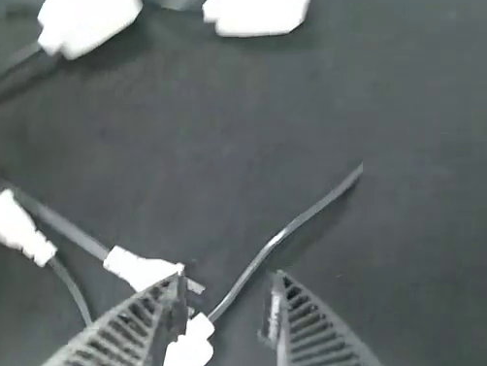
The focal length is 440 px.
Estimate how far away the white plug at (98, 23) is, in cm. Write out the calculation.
Actual size ~ 5.0 cm
Opposite edges: (40, 23), (132, 23)
Apparent size = 132 - 40 = 92 px
Distance from the camera = focal length * actual size / apparent size = 440 * 5.0 / 92 = 23.9 cm
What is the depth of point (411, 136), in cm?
25.8
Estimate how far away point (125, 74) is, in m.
0.252
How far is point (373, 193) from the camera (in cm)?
25.0
